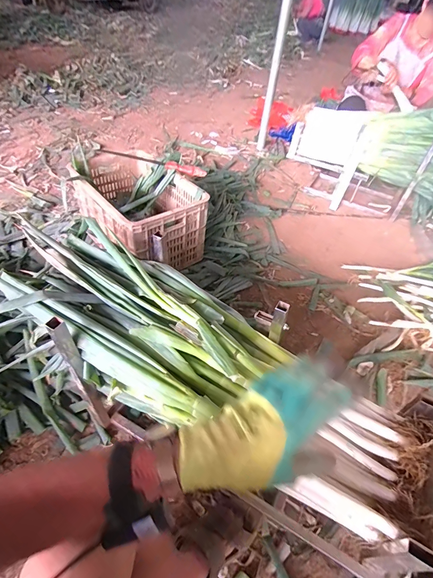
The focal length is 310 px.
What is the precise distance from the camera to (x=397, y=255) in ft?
5.12

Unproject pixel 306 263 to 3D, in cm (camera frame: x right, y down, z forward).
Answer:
(42.6, -11.9, 146.1)

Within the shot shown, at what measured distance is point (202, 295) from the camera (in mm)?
732

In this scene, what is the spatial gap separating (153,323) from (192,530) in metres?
0.50

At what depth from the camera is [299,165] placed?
2.23m

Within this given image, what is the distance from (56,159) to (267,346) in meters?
2.18

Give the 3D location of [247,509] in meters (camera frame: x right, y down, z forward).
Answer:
(0.073, 0.515, 0.722)

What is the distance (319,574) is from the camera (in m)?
0.71

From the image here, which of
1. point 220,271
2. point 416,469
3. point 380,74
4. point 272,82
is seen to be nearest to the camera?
point 416,469

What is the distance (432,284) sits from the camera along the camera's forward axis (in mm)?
1314

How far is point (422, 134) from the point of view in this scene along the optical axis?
58.91 inches

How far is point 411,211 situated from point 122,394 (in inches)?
71.99

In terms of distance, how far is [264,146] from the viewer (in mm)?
2429

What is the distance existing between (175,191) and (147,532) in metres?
1.25

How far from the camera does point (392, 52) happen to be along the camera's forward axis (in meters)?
1.98

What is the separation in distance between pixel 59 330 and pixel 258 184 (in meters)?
1.65

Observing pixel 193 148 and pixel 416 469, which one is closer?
pixel 416 469

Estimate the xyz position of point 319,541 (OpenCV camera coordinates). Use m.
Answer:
(0.198, 0.485, 0.595)

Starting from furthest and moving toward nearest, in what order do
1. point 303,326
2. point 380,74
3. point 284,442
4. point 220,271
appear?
point 380,74 > point 220,271 > point 303,326 > point 284,442

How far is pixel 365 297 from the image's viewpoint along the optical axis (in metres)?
1.30

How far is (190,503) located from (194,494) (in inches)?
0.87

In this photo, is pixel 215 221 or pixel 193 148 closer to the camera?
pixel 215 221
